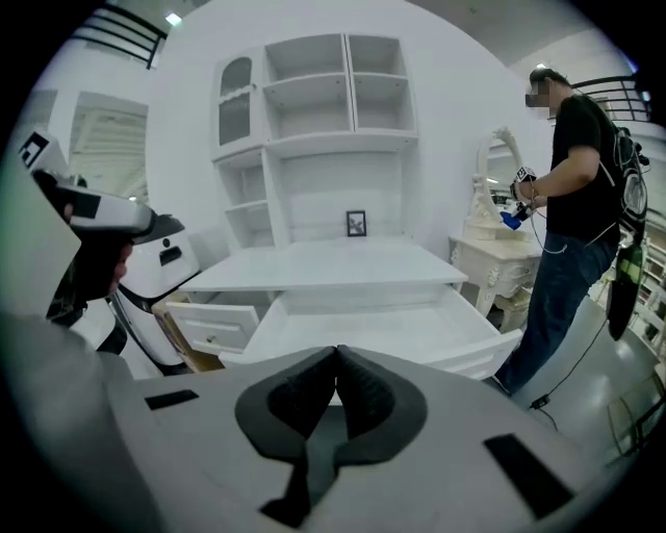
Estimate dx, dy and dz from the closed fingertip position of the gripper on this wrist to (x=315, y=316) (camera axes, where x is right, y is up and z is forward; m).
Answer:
(-0.061, -0.106, 0.393)

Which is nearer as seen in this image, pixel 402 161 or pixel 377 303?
pixel 377 303

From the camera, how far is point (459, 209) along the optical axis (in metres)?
0.934

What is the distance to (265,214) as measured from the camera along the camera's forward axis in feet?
3.098

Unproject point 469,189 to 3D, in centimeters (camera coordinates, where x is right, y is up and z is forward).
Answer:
(96.2, 56.8, 87.3)

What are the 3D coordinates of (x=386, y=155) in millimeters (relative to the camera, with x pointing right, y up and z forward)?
(301, 683, 815)

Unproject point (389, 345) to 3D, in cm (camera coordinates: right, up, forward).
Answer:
(14.1, -20.5, 38.6)

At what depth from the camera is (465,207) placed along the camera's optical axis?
3.036 feet

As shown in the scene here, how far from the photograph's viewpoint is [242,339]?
41.1 cm

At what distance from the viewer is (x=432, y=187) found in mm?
890

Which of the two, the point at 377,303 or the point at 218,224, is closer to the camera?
the point at 377,303

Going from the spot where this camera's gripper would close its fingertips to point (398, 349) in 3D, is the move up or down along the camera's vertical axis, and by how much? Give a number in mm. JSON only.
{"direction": "down", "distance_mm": 158}

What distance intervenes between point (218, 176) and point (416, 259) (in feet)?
3.410

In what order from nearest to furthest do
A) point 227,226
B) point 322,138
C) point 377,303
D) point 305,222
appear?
point 377,303 < point 322,138 < point 227,226 < point 305,222

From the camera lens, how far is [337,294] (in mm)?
507

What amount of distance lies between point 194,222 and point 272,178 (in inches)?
34.22

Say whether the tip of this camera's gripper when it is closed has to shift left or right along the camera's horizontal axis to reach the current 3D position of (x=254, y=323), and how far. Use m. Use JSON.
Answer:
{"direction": "left", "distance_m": 0.213}

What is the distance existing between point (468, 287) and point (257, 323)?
52.16 inches

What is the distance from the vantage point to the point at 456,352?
23.0cm

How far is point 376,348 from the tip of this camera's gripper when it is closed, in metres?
0.335

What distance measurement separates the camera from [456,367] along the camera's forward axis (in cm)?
23.4

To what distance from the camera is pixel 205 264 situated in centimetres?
112.3

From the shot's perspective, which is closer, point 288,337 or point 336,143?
point 288,337

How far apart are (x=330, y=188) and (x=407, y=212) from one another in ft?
1.580

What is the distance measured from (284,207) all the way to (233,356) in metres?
0.841

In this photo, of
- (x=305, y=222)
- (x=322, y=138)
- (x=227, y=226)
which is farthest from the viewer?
(x=305, y=222)

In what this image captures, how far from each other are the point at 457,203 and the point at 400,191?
46.3cm
